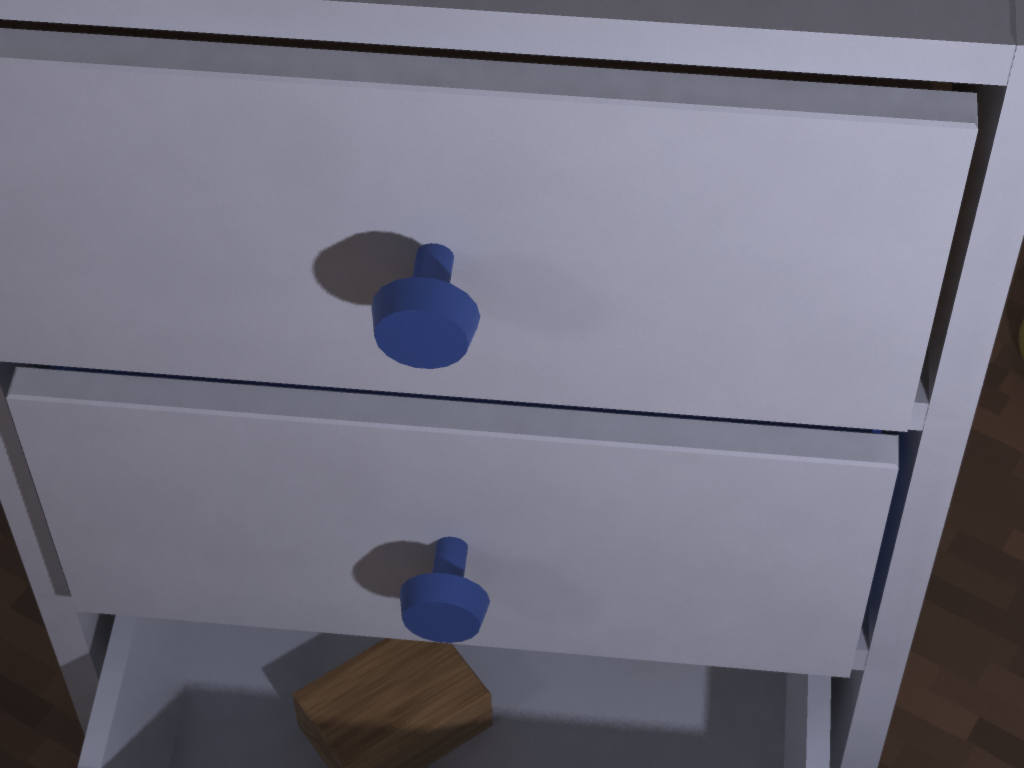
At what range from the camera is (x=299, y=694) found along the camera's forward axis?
0.828m

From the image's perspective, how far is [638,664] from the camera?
0.866 m

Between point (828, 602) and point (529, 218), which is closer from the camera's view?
point (529, 218)

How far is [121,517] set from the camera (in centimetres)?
67.3

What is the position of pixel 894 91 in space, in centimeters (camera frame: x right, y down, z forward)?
(9.0, -6.9, 50.5)

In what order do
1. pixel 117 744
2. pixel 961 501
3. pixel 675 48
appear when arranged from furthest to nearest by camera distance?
pixel 961 501 > pixel 117 744 > pixel 675 48

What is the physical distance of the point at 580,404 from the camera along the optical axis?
600mm

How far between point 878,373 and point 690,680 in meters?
0.312

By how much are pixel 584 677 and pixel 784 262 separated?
1.163 feet

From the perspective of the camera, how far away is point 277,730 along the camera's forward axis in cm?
84.9

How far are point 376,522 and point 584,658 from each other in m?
0.230

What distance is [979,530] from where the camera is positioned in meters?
0.922

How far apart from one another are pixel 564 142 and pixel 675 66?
174 millimetres

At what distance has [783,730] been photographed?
33.34 inches

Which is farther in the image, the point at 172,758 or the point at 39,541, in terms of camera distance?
the point at 172,758

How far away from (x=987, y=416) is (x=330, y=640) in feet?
1.028

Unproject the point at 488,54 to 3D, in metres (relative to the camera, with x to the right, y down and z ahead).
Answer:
(-0.008, -0.106, 0.685)

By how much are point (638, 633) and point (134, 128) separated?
259 mm

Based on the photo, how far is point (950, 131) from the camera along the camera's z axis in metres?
0.500

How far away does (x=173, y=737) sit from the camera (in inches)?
33.21

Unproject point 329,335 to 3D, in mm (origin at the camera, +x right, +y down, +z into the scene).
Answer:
(-50, -13, 587)

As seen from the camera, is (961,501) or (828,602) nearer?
(828,602)

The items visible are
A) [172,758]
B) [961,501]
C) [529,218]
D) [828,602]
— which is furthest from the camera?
[961,501]
